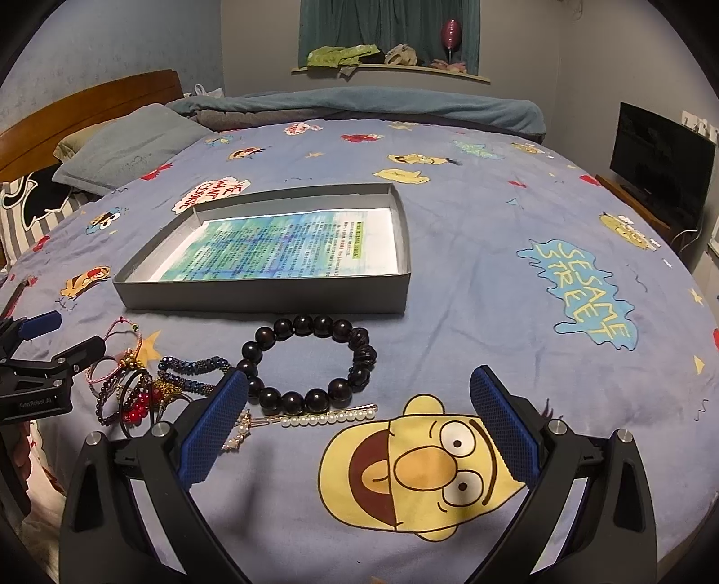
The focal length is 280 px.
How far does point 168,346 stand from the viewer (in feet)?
0.635

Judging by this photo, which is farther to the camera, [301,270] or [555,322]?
[301,270]

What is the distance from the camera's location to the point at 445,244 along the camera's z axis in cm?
27.6

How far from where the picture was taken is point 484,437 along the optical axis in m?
0.134

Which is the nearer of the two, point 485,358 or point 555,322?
point 485,358

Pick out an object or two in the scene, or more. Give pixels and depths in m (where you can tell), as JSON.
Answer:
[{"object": "blue cartoon-print cover", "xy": [494, 270], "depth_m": 0.242}, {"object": "dark TV", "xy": [661, 162]}, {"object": "pearl hair clip", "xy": [315, 418], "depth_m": 0.151}, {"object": "black bead bracelet", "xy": [310, 364]}]

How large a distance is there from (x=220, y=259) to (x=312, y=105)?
1.055 metres

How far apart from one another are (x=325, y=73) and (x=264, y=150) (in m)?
1.747

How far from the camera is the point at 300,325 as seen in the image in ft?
0.637

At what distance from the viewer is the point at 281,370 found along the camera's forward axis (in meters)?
0.175

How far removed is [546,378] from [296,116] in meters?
1.263

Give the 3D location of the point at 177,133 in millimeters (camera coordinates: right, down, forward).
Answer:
(-775, -700, 864)

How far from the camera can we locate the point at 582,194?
17.20 inches

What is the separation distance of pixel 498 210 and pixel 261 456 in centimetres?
39.5

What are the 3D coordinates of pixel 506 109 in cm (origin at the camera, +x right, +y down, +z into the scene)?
(64.7, -79.7, 86.1)

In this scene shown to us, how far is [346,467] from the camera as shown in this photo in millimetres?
129

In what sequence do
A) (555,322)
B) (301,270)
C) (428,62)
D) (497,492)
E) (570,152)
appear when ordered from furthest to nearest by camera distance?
(428,62)
(570,152)
(301,270)
(555,322)
(497,492)

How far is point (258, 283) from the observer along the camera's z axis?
0.622 feet
